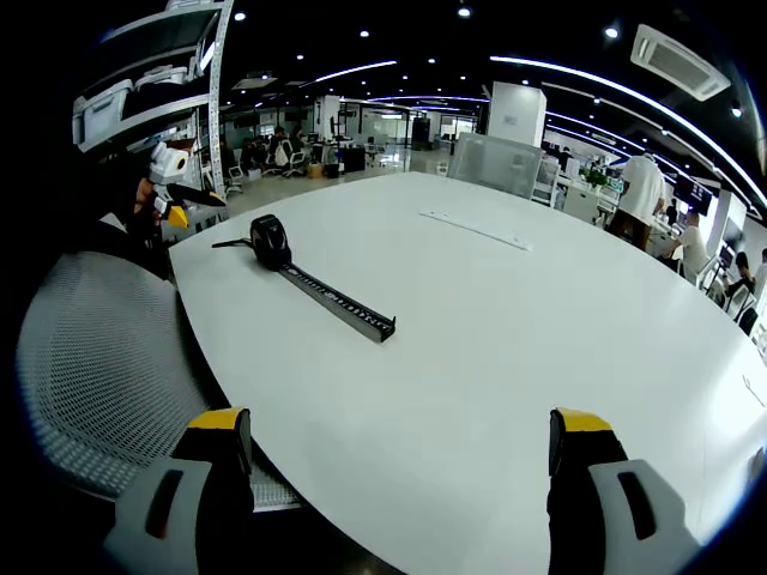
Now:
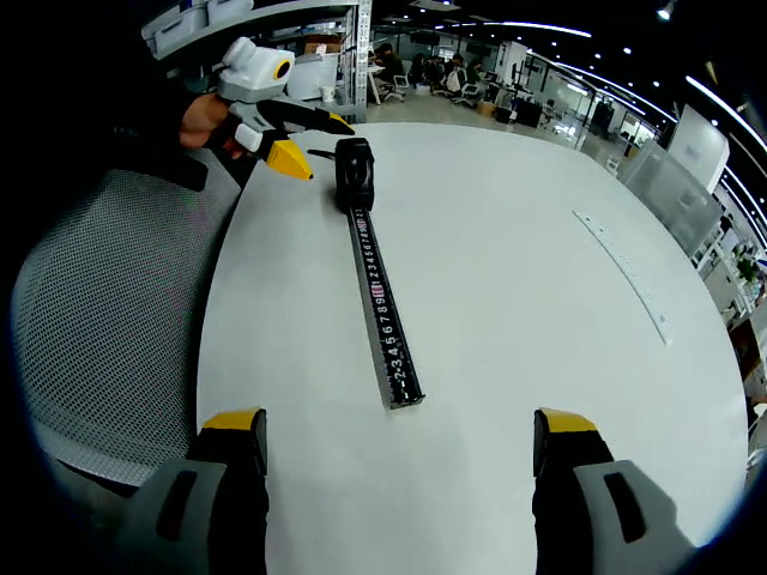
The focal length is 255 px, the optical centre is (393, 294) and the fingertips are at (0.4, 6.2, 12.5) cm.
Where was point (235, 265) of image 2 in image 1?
[209, 320]
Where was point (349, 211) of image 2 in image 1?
[278, 268]
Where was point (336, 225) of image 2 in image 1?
[273, 280]
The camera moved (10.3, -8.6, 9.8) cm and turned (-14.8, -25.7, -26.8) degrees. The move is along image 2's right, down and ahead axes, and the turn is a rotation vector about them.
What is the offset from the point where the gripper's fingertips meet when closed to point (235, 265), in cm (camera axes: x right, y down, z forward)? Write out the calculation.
Same point in image 1: (209, 320)
Lens distortion: too large to triangulate
Depth: about 25.2 cm
Right of the camera: about -18.2 cm
Down from the camera: about -3.4 cm
Offset = (right, down, depth) - fingertips = (-18.2, -3.4, 25.2) - (0.4, 6.2, 12.5) = (-18.6, -9.6, 12.7) cm
If I closed now, would that point be between the fingertips? no
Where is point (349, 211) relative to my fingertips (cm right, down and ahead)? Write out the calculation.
Same point in image 1: (278, 268)
Lens distortion: too large to triangulate
Depth: about 30.1 cm
Right of the camera: about -5.4 cm
Down from the camera: about -10.4 cm
Offset = (right, down, depth) - fingertips = (-5.4, -10.4, 30.1) - (0.4, 6.2, 12.5) = (-5.8, -16.6, 17.6) cm
If I closed now, would that point be between the fingertips? no
